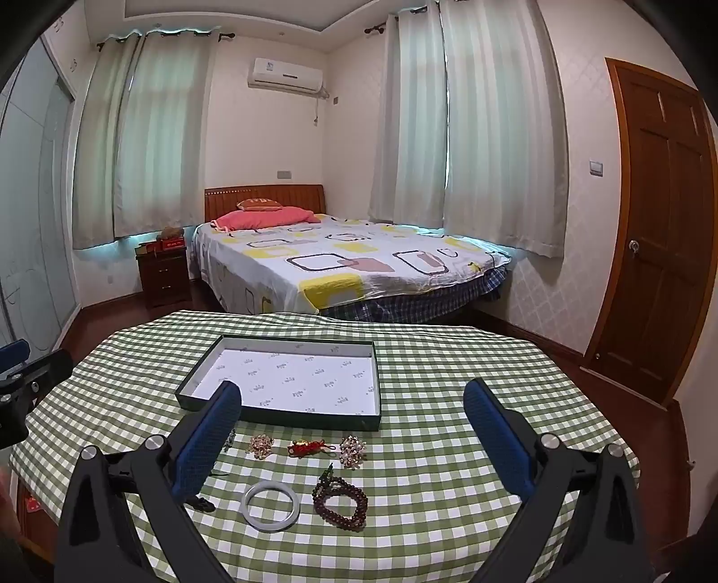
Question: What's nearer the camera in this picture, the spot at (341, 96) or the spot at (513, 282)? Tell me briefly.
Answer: Looks like the spot at (513, 282).

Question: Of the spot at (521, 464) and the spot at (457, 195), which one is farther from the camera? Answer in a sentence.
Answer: It would be the spot at (457, 195).

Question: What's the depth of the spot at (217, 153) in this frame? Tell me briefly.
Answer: Estimated at 2.18 meters.

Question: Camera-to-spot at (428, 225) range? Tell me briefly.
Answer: Close to 1.95 meters.

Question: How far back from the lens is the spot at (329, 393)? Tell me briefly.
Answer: Roughly 0.46 meters from the viewpoint.

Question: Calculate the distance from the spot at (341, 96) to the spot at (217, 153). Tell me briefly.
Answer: Somewhere around 1.50 meters.

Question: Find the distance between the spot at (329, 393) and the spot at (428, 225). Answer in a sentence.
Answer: My estimate is 1.79 meters.

